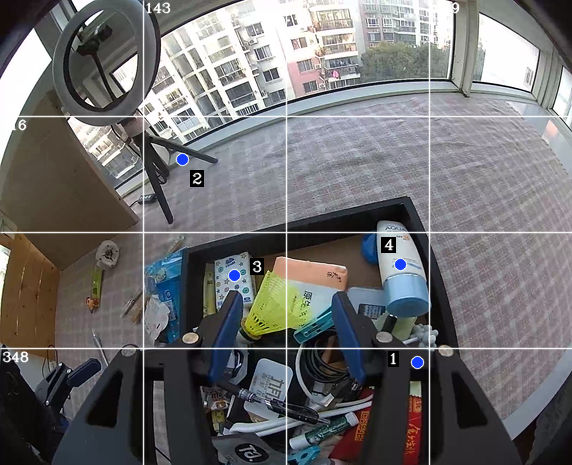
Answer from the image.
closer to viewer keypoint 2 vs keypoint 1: keypoint 1
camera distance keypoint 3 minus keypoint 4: 95 millimetres
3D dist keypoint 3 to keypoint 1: 245 millimetres
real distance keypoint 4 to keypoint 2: 521 millimetres
